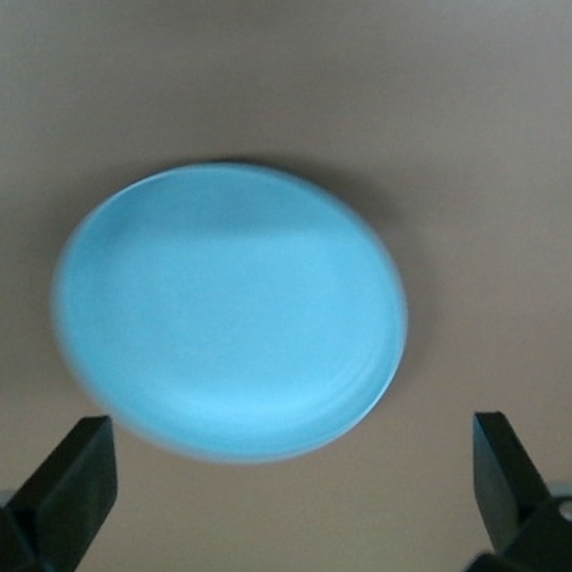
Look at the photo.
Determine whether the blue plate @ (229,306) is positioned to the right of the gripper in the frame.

no

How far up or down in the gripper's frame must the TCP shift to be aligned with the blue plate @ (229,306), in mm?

down: 31 millimetres

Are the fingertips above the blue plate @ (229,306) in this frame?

no

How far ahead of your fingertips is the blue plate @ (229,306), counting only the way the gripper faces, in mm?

211 millimetres

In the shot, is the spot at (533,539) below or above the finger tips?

below

